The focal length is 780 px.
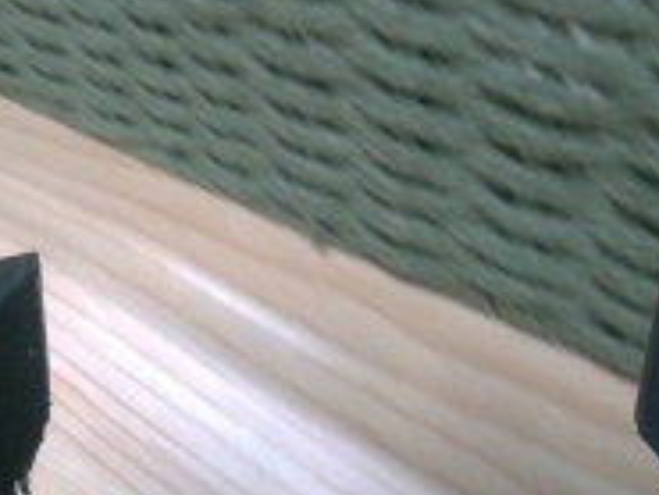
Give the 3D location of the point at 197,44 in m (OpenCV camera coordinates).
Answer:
(-0.032, -0.048, 0.182)

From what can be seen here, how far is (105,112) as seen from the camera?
0.727ft

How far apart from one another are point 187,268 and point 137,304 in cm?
1.6

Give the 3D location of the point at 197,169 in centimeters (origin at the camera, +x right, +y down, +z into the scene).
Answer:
(-3.7, -2.2, 21.3)

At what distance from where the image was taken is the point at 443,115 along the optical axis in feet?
0.508

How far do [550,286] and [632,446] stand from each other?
37 mm

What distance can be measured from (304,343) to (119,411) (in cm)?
4.5

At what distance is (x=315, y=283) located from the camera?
7.65 inches

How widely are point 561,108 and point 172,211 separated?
11.2 centimetres

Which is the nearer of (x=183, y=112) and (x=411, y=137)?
(x=411, y=137)

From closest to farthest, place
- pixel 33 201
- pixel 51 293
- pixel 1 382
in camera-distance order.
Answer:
pixel 1 382 < pixel 51 293 < pixel 33 201

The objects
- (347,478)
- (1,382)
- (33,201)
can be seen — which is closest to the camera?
(1,382)

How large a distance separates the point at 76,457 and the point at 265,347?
0.049 meters

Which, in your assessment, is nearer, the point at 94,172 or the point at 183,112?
the point at 183,112

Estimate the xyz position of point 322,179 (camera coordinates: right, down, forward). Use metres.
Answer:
(-0.002, -0.016, 0.187)

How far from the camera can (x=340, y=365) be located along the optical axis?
17.8cm

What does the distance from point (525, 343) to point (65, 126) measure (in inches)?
6.01

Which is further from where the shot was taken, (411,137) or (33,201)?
(33,201)

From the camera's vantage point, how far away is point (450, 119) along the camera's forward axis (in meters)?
0.155

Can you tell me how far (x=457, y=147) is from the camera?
0.518 ft

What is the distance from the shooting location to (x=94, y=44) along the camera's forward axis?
20.5 centimetres

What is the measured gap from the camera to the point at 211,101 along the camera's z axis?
0.630 feet

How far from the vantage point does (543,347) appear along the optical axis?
18.0 cm
